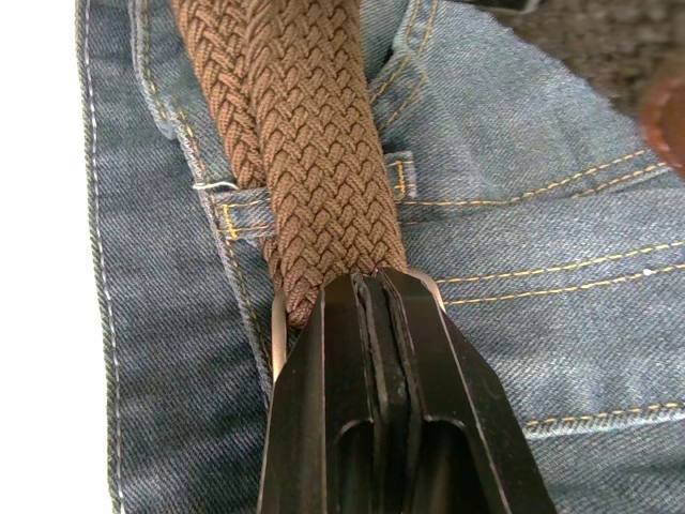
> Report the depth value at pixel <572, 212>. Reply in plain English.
In camera coordinates, pixel <572, 212> has a depth of 11.8 cm.
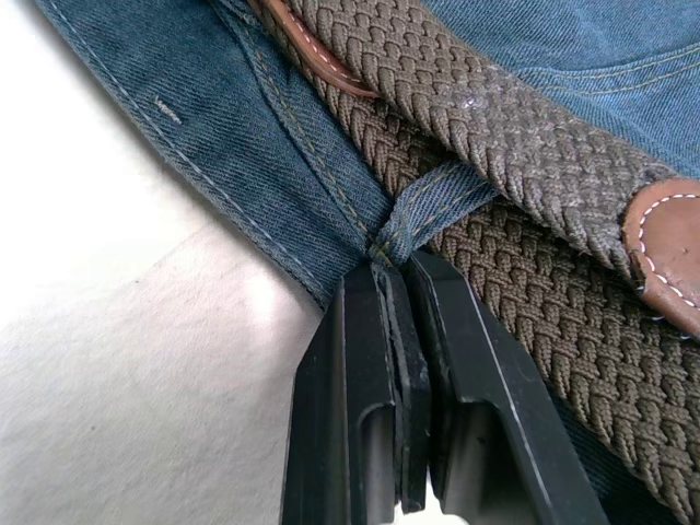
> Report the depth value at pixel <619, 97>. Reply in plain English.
In camera coordinates, pixel <619, 97> has a depth of 12.8 cm.
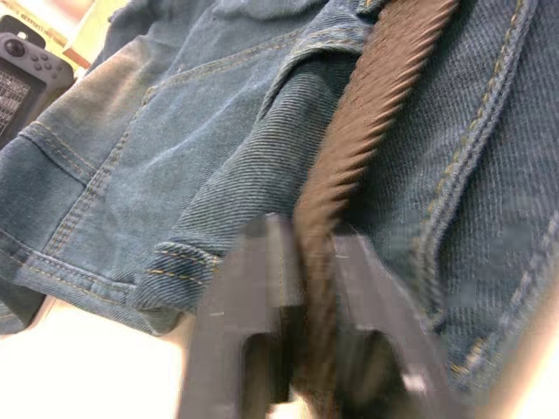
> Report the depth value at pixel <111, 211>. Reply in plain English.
In camera coordinates, pixel <111, 211> has a depth of 23.1 cm.
